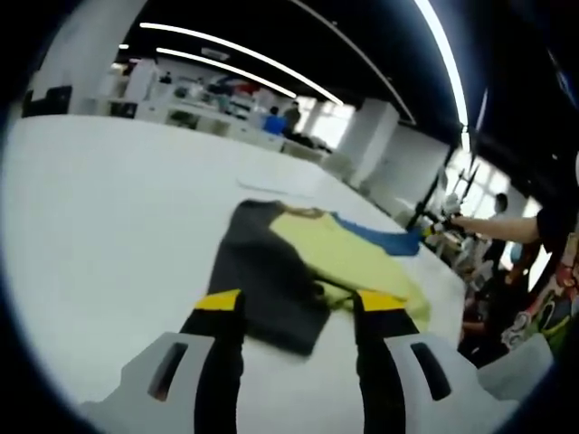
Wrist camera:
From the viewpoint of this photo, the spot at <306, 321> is 0.177 meters away.
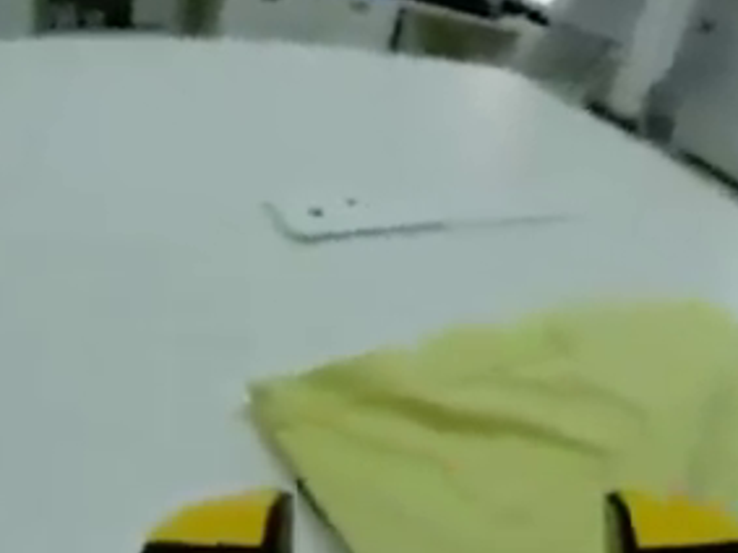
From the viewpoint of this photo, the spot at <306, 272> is 0.330 meters away.
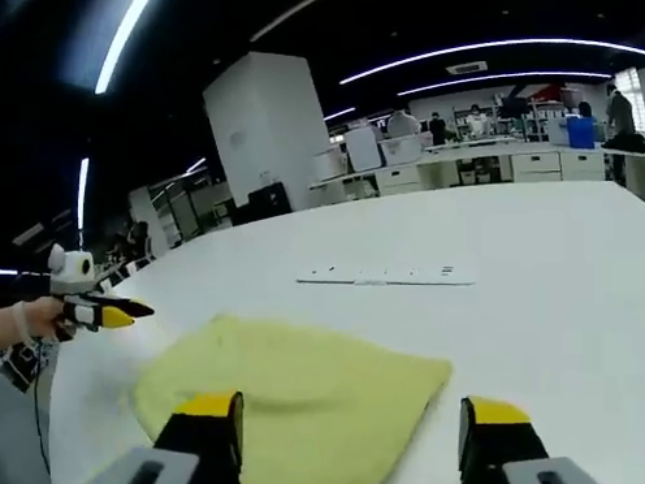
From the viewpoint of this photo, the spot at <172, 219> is 5.708 meters away.
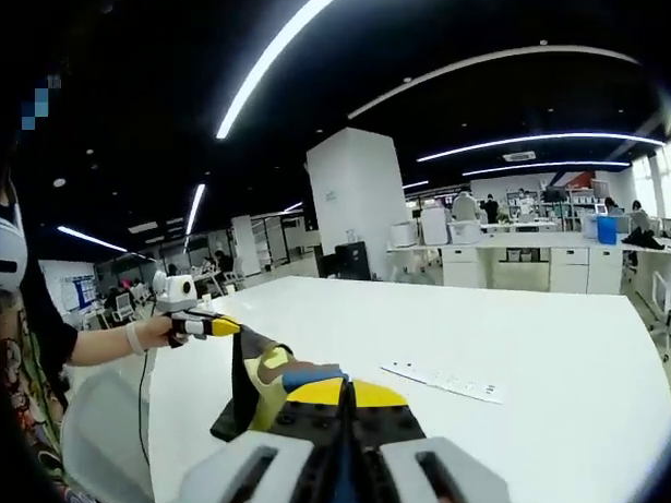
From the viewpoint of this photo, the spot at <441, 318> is 0.651 meters away.
